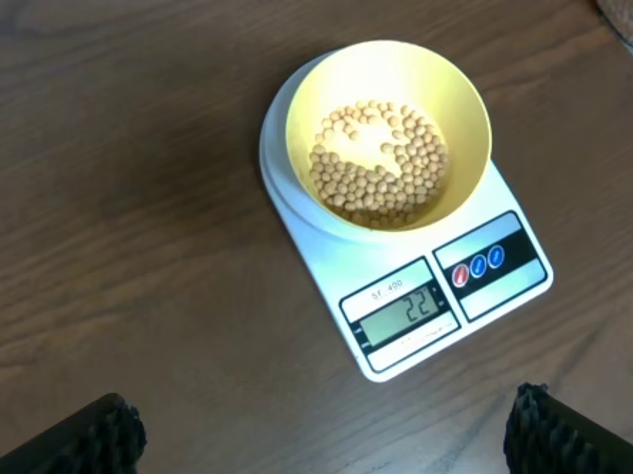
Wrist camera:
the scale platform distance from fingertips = 0.228 m
